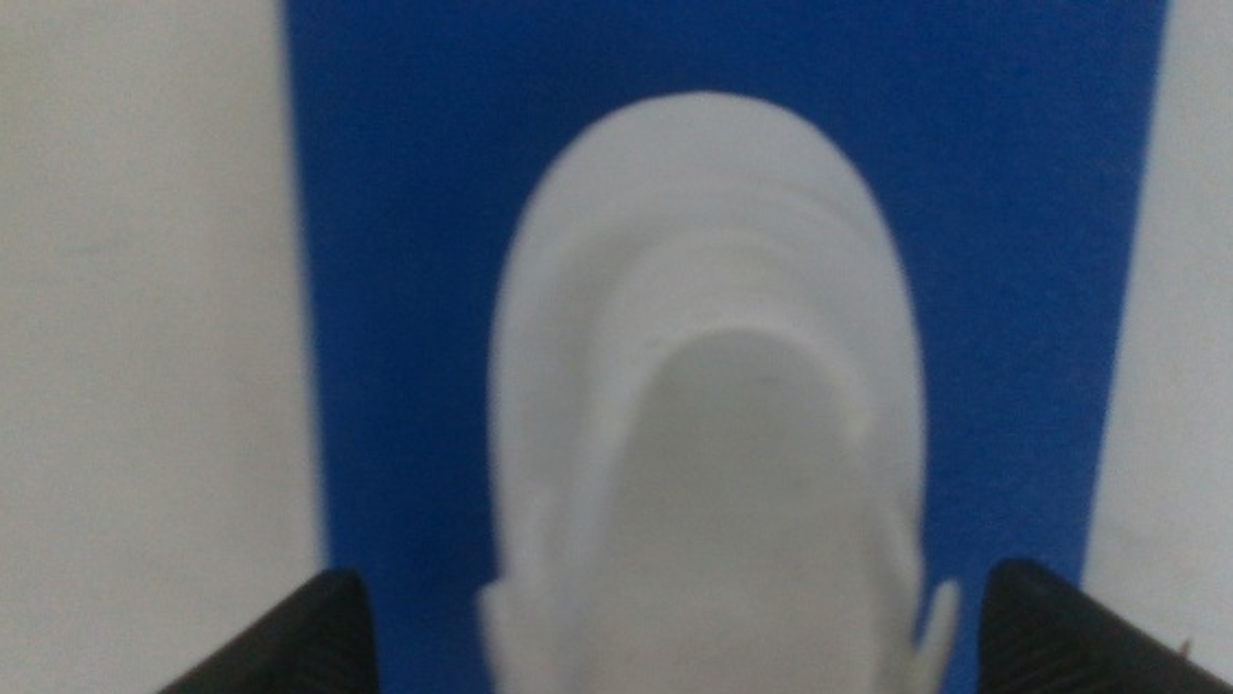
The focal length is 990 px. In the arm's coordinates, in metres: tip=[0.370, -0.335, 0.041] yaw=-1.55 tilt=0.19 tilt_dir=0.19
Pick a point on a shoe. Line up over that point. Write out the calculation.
Shoe: at (708, 441)
Spot straight below the gripper: (682, 578)
Offset right in the image ~ 0.004 m
Offset up in the image ~ 0.020 m
Image right, in the arm's axes = (cos(yaw), sin(yaw)) = (cos(-1.55), sin(-1.55)) = (0.021, -1.000)
Image up, in the arm's axes = (-sin(yaw), cos(yaw)) = (1.000, 0.021)
Move = offset right * image right + offset up * image up = 0.004 * (0.021, -1.000) + 0.020 * (1.000, 0.021) = (0.020, -0.004) m
New position = tip + move = (0.370, -0.335) + (0.020, -0.004) = (0.390, -0.339) m
Length of the move = sqrt(0.020**2 + (-0.004)**2) = 0.02040 m
Lined up already (within 0.02 m)? 0.02040 >= 0.02, so no
